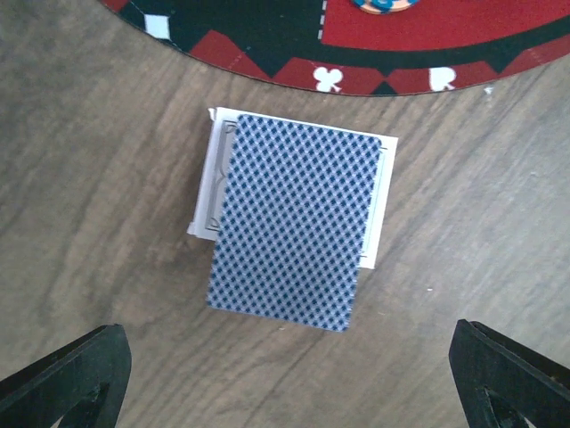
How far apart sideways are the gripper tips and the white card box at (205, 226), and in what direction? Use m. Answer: 0.041 to the left
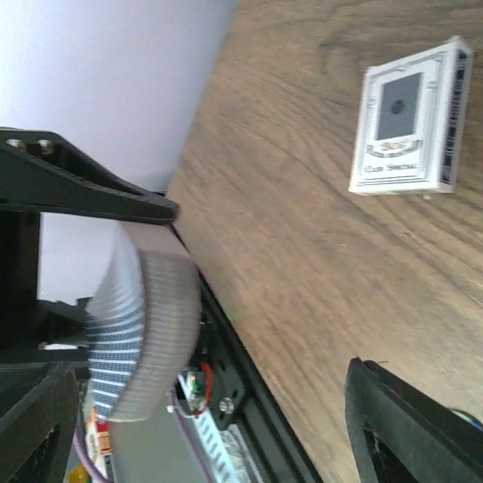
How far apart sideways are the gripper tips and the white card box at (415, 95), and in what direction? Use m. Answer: 0.130 to the right
